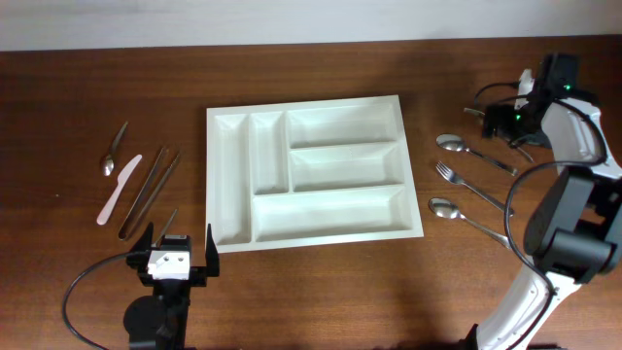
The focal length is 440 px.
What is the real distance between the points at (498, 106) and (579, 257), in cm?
42.4
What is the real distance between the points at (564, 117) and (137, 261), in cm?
67.0
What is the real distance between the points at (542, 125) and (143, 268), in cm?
66.0
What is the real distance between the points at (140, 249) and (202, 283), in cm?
11.4
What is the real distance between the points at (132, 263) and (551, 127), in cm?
67.5
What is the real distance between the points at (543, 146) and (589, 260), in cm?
38.2
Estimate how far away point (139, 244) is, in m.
0.714
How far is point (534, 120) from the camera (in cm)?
75.8
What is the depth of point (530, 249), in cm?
56.4
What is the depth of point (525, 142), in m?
0.857
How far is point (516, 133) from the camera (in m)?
0.849
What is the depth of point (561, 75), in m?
0.735
